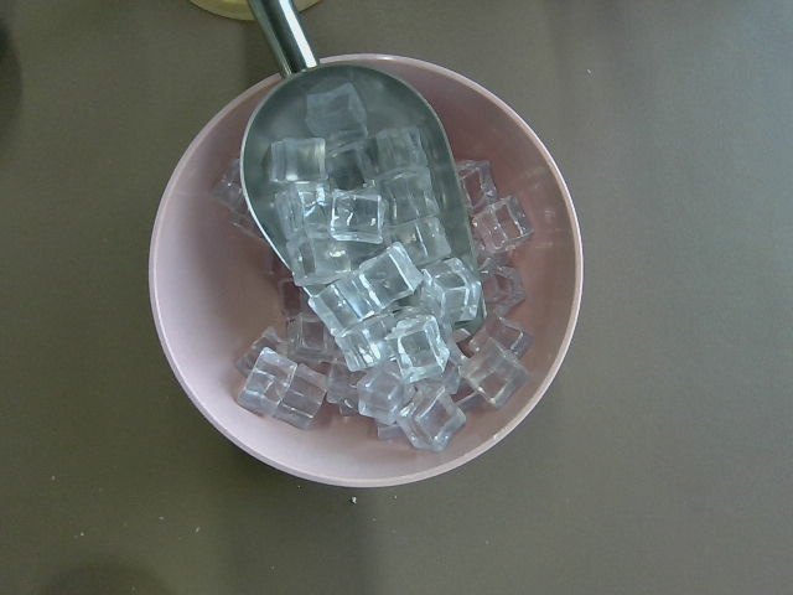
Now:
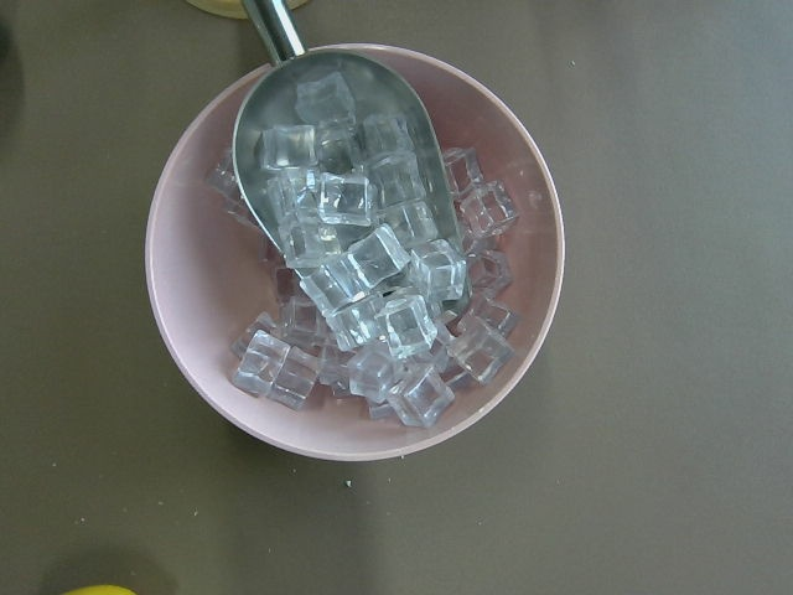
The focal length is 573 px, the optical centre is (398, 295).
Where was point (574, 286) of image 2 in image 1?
[587, 302]
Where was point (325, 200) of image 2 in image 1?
[335, 217]
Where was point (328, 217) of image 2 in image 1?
[339, 235]
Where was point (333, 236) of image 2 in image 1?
[343, 252]
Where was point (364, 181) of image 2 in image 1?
[377, 198]
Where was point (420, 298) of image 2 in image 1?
[433, 318]
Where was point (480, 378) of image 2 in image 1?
[492, 400]
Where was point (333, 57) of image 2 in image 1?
[345, 69]
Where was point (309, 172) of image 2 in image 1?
[318, 187]
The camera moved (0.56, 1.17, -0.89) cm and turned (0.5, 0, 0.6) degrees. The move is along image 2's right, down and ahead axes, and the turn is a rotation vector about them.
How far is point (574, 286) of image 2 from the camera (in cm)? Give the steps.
Match in image 1: (587, 302)
Lens distortion: small
Corrected for the turn = (587, 302) rotated by (-0.5, 0, -0.6) degrees = (587, 305)
Parallax in y = 305 - 286 = 19 px
Pixels from centre = 305 - 295 = 10 px
Depth = (focal length · move down - pixels from centre · move ahead) / parallax = (573 · 1.17 - 10 · (-0.89)) / 19 = (670.41 - (-8.9)) / 19 = 679.31 / 19 = 35.8 cm
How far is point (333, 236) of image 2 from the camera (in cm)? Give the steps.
Match in image 1: (343, 252)
Lens distortion: small
Corrected for the turn = (343, 252) rotated by (-0.5, 0, -0.6) degrees = (343, 258)
Parallax in y = 258 - 236 = 22 px
Pixels from centre = 258 - 295 = -37 px
Depth = (focal length · move down - pixels from centre · move ahead) / parallax = (573 · 1.17 - (-37) · (-0.89)) / 22 = (670.41 - 32.93) / 22 = 637.48 / 22 = 29.0 cm
